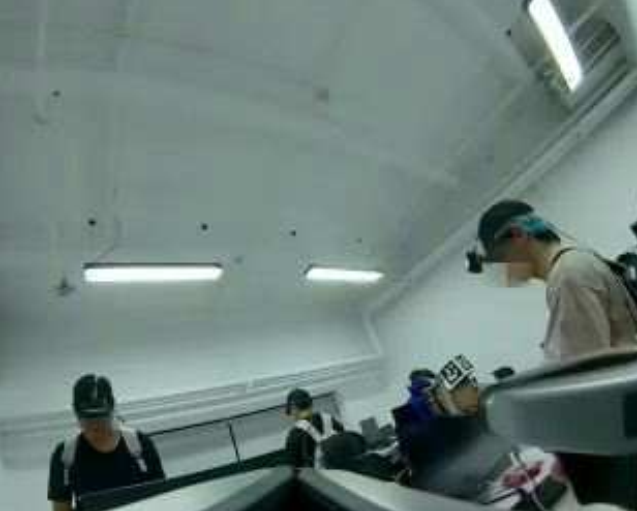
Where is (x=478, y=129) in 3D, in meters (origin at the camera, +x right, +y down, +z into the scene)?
(1.848, -1.497, 3.419)

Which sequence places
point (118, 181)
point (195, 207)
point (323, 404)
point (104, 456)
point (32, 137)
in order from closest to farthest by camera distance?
point (104, 456), point (32, 137), point (118, 181), point (195, 207), point (323, 404)

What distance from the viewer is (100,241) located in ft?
8.457

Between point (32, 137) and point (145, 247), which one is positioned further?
point (145, 247)

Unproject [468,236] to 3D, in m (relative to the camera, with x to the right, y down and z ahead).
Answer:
(1.975, -0.287, 3.993)

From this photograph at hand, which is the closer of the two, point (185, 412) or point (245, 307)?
point (185, 412)

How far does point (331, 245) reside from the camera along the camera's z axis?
419.0 cm

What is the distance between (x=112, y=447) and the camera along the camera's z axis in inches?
38.27

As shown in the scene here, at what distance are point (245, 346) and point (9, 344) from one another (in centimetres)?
295.7

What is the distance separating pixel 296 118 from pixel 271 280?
2.298 metres

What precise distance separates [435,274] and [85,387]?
14.169 ft

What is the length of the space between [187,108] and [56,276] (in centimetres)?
216.6

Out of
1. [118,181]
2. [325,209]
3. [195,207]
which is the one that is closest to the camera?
[118,181]

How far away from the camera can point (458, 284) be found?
4.063 meters

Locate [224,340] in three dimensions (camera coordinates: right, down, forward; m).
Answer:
(-1.241, 1.103, 3.839)

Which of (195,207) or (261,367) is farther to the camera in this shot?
(261,367)

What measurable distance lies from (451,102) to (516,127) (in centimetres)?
112.9

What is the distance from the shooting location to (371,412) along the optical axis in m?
4.450

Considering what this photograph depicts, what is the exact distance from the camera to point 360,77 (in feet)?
8.256

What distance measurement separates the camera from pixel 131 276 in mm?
2334

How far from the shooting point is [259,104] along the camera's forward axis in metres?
2.210

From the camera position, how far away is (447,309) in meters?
4.140

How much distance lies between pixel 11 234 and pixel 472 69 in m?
4.552
